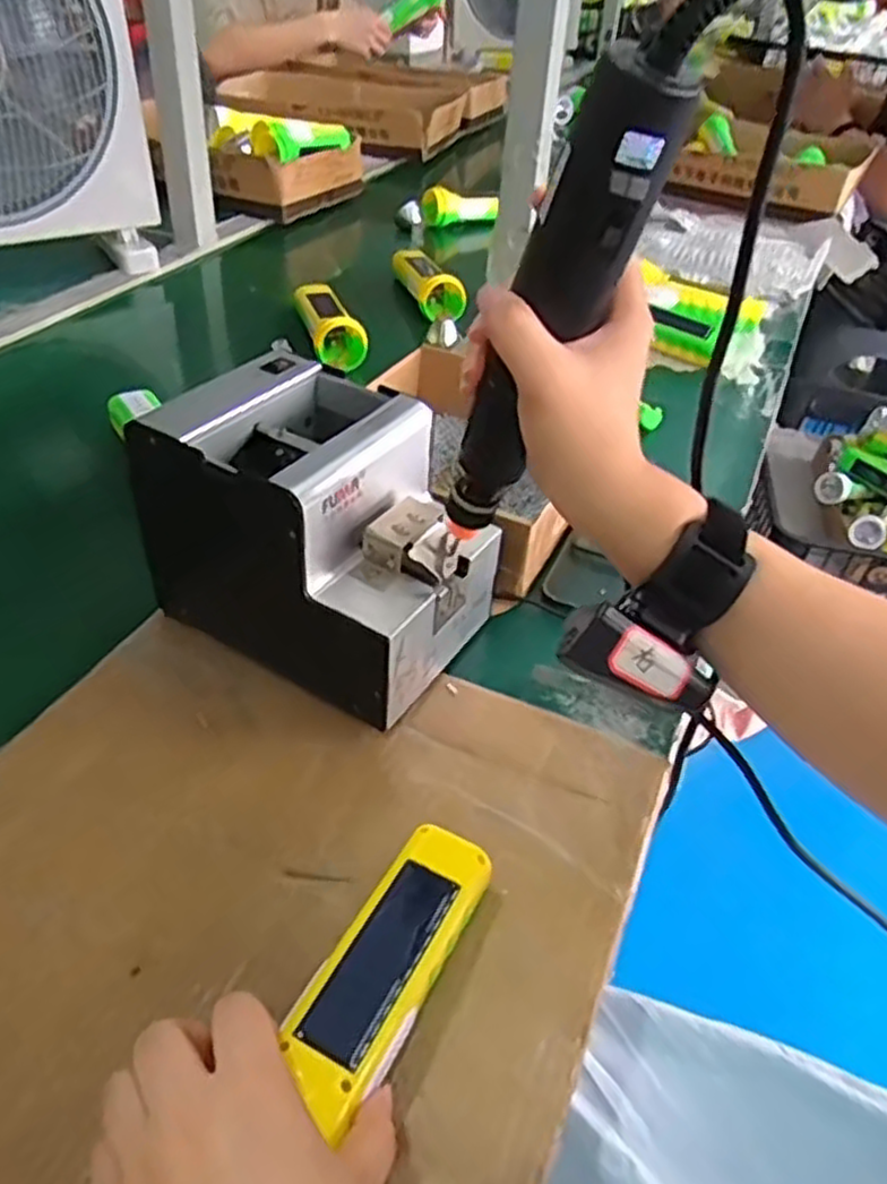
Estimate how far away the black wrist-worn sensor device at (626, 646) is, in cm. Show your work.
Edge pixels: (565, 629), (715, 685)
Actual span: about 7.5 cm
Span in the image = sqrt((715 - 565)^2 + (685 - 629)^2) = 160 px
Focal length: about 830 px
Depth = focal length * actual span / span in the image = 830 * 7.5 / 160 = 38.9 cm
